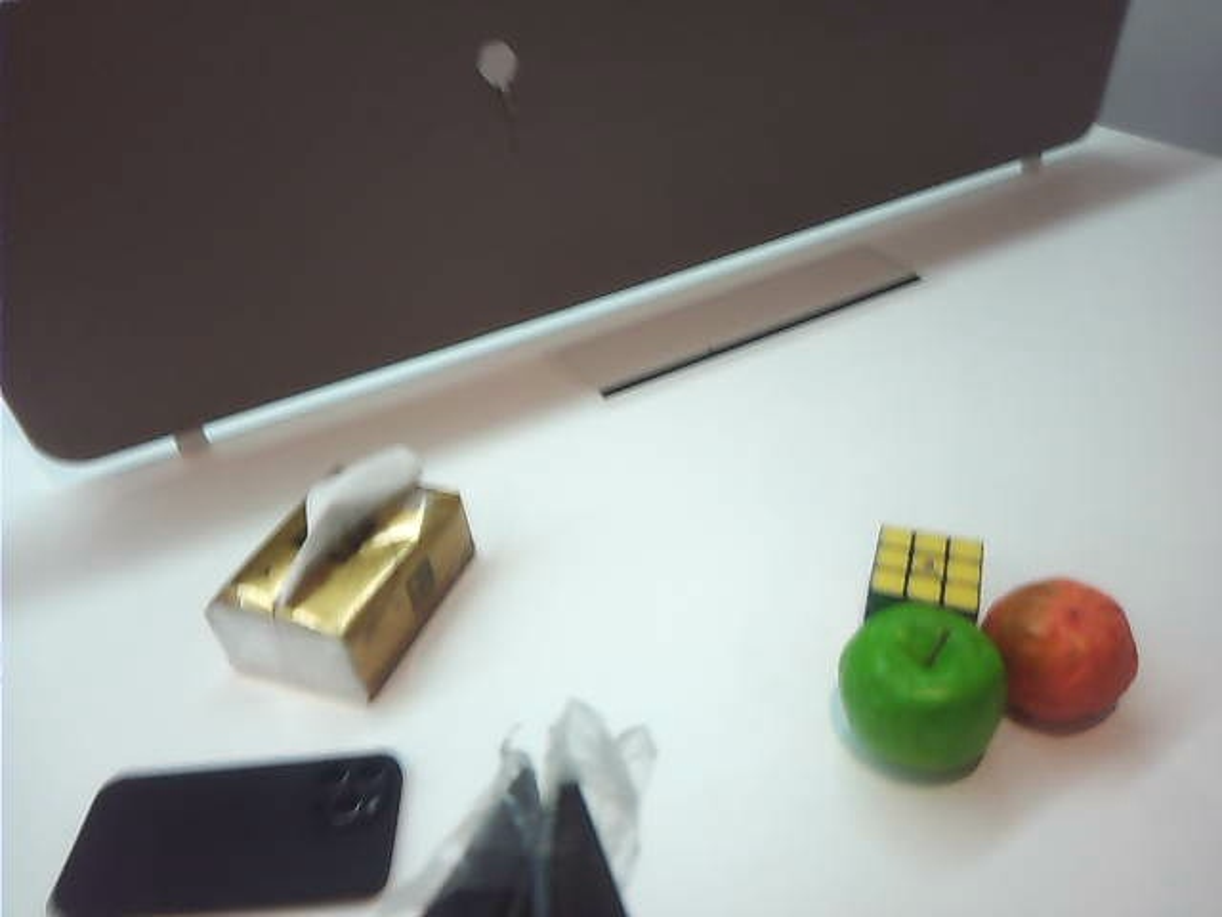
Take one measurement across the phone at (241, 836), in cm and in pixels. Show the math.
True span ≈ 16.5 cm
Edges: (70, 851), (396, 824)
Span in pixels = √((396 - 70)² + (851 - 824)²) = 327 px
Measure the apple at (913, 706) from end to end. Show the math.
True span ≈ 8.1 cm
Edges: (895, 764), (946, 610)
Span in pixels = √((946 - 895)² + (764 - 610)²) = 162 px
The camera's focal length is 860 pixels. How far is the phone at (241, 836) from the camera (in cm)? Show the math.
Distance from the camera = focal length · true span / span in pixels = 860 · 16.5 / 327 = 43.4 cm
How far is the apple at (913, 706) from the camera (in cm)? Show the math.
Distance from the camera = focal length · true span / span in pixels = 860 · 8.1 / 162 = 43.0 cm
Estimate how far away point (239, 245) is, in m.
0.65
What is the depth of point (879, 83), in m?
0.88
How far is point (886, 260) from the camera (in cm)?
91.6
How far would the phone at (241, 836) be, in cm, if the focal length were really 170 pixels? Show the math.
Distance from the camera = focal length · true span / span in pixels = 170 · 16.5 / 327 = 8.6 cm
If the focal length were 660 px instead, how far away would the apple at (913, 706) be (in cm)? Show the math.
Distance from the camera = focal length · true span / span in pixels = 660 · 8.1 / 162 = 33.0 cm
